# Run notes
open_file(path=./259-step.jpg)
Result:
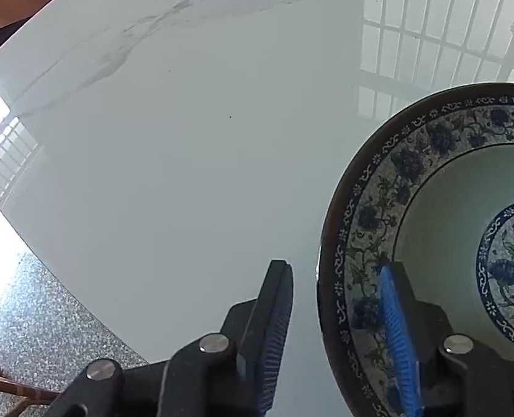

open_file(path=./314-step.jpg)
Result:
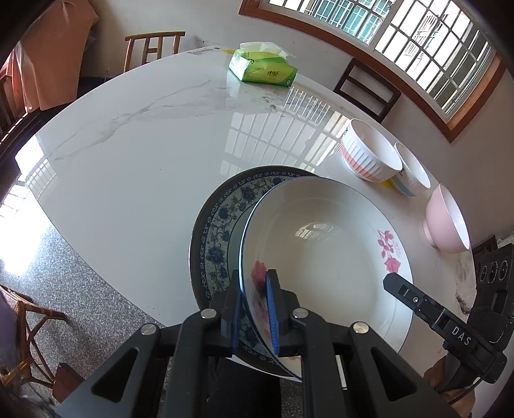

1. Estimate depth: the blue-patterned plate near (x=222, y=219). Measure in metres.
0.161
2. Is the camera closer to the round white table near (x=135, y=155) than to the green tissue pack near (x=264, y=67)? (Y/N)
Y
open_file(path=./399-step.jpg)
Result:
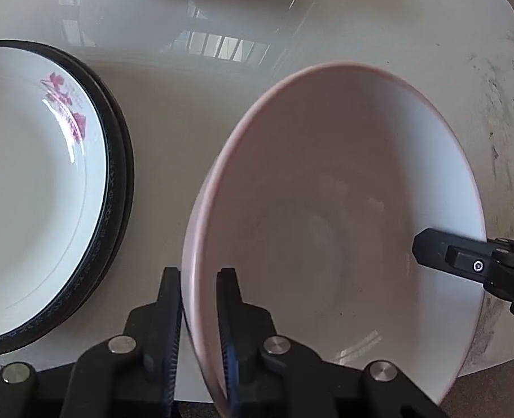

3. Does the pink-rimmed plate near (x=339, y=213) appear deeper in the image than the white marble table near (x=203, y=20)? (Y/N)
N
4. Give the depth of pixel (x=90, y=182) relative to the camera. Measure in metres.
0.163
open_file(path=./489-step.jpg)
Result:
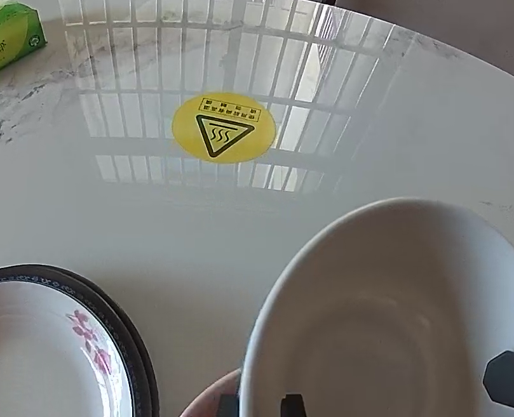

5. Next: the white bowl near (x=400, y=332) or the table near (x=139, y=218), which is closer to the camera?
white bowl
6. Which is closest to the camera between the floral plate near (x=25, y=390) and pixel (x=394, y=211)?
pixel (x=394, y=211)
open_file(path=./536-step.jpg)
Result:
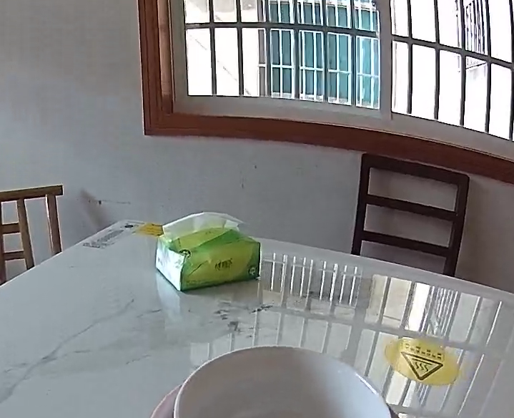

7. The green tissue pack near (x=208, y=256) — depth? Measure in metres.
0.615
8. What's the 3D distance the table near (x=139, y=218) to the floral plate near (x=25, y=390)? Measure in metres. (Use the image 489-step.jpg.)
0.158
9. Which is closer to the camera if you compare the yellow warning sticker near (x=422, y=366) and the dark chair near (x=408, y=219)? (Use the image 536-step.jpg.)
yellow warning sticker
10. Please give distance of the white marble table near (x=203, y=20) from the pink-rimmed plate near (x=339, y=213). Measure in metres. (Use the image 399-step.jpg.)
0.186
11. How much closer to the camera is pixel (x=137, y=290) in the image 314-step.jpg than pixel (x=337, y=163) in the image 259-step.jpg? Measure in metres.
0.042
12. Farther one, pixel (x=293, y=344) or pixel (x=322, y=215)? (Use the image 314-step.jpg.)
pixel (x=322, y=215)
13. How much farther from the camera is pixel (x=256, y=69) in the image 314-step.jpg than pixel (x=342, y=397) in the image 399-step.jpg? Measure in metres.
0.256
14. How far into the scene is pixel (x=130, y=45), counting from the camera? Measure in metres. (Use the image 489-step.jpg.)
0.433
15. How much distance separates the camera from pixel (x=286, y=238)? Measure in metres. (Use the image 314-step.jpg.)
0.159
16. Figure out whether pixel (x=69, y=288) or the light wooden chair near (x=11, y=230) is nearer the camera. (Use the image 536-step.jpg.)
pixel (x=69, y=288)
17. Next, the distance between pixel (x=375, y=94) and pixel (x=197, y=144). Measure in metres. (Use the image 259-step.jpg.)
0.101
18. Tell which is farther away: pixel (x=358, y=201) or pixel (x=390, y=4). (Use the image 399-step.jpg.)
pixel (x=390, y=4)
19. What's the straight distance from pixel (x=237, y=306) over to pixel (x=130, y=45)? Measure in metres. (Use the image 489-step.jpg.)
0.347
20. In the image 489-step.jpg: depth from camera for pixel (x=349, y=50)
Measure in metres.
0.492
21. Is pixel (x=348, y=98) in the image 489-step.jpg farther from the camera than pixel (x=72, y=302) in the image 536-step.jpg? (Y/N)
N
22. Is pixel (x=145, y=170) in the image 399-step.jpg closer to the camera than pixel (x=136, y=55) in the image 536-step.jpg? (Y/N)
Y
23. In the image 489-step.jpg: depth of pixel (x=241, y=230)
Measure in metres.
0.310
